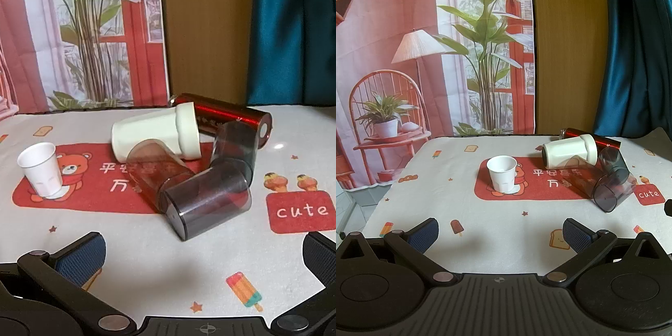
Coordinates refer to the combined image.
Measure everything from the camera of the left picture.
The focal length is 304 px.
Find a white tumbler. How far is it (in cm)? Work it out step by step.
Position in the image: (158, 134)
Endpoints: (111, 143), (198, 129)
Size in pixels = sqrt((198 - 111)**2 + (143 - 129)**2) = 88 px
Actual size ~ 13.4 cm
Depth = focal length * actual size / size in pixels = 304 * 13.4 / 88 = 46.3 cm
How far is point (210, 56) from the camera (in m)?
0.709
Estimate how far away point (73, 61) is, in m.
0.770
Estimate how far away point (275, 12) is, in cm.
51.9
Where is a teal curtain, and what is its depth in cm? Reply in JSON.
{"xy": [332, 0], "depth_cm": 45.1}
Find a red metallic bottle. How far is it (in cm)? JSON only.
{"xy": [231, 118], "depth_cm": 49.4}
